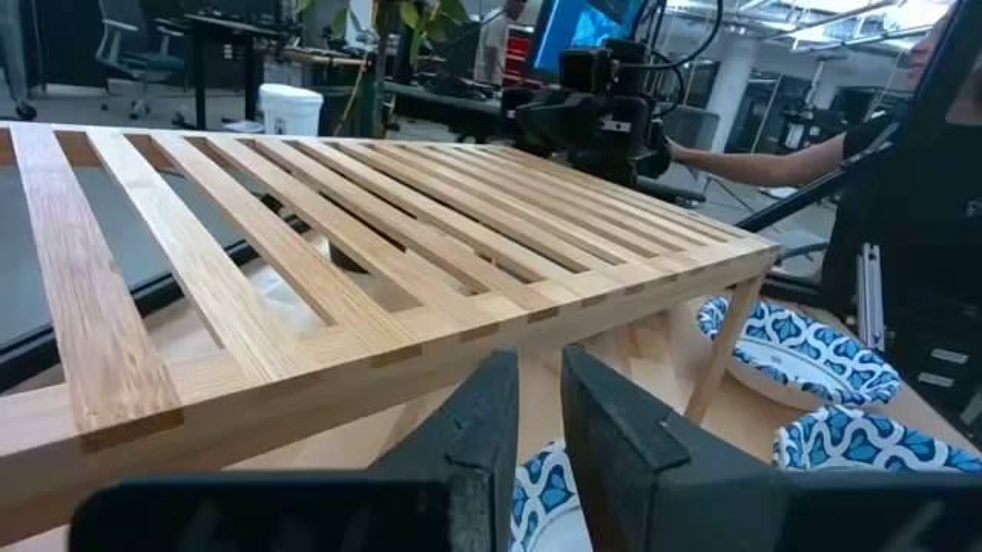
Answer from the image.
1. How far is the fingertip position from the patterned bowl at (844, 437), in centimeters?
36.4 cm
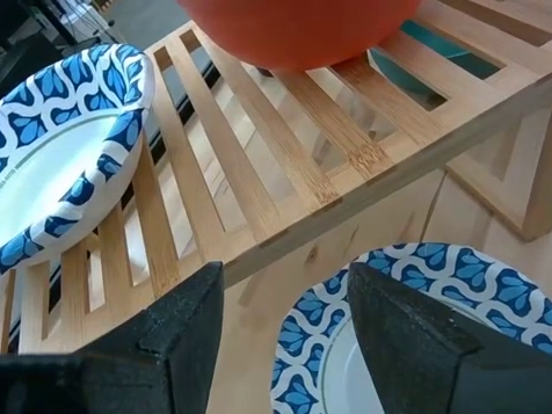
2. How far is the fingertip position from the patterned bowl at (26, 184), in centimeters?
24.2 cm
